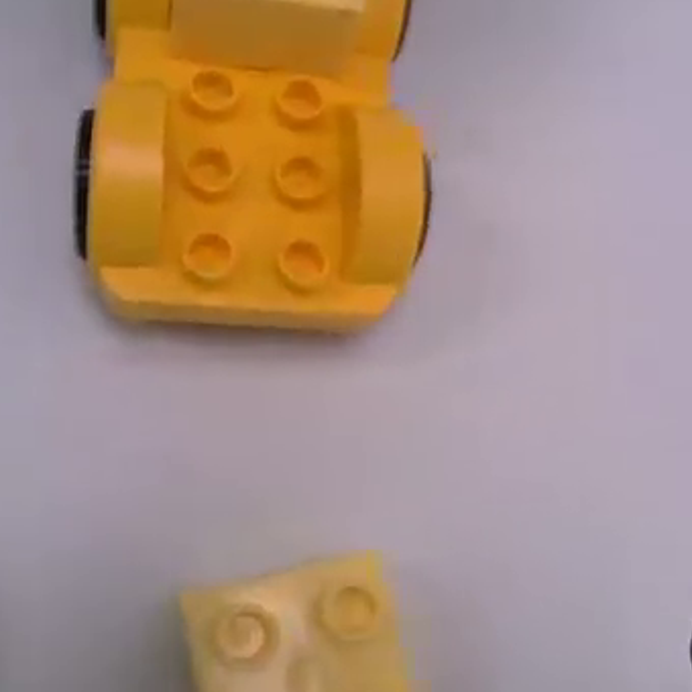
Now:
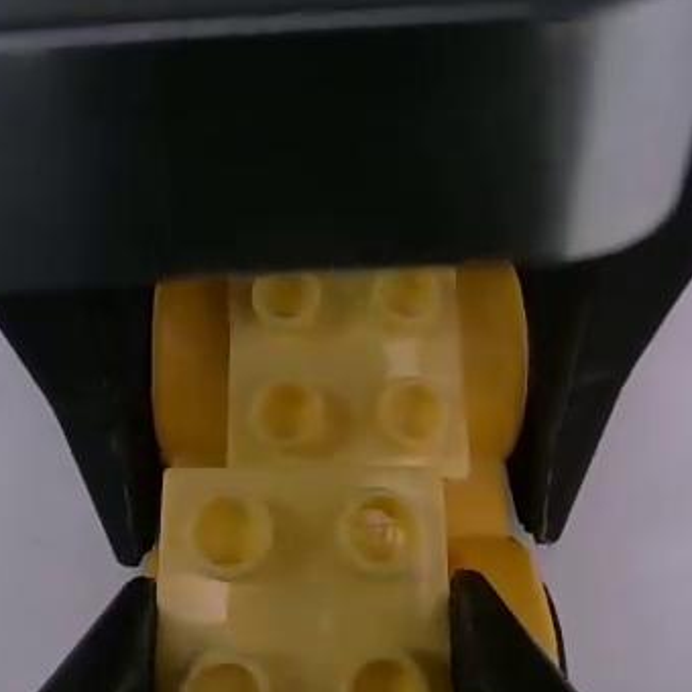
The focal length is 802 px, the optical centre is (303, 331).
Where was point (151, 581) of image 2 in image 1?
on the gripper
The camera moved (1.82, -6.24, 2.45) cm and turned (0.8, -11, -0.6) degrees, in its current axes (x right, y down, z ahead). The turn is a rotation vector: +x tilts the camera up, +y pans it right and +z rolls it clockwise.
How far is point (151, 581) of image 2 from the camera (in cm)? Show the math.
Match in image 1: it moves with the camera, so can't triangulate
Depth ≈ 9.0 cm
